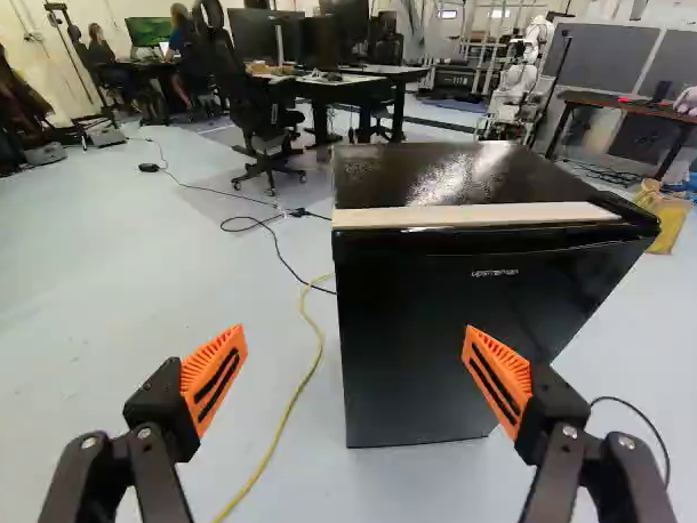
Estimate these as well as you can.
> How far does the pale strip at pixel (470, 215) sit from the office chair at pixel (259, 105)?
~181.5 cm.
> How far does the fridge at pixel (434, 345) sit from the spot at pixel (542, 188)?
~32.8 cm.
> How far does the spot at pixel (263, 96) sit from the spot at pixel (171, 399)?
~198.7 cm.
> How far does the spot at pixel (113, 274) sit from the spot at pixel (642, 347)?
~259.7 cm.
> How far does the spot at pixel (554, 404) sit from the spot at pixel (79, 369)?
~152.9 cm.
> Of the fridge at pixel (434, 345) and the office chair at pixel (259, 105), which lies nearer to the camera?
The fridge.
